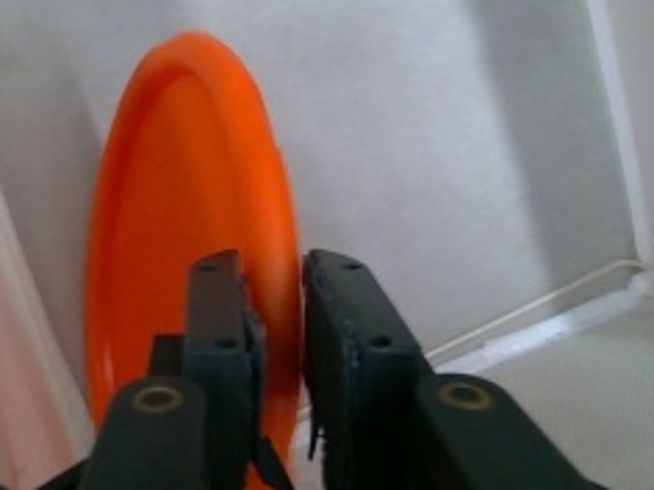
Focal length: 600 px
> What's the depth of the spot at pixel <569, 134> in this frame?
Close to 11.7 in.
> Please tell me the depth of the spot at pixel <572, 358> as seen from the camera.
Its depth is about 11.3 in.
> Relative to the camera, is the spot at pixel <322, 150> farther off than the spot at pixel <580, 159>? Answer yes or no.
no
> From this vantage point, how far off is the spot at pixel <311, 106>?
Depth: 10.0 in.
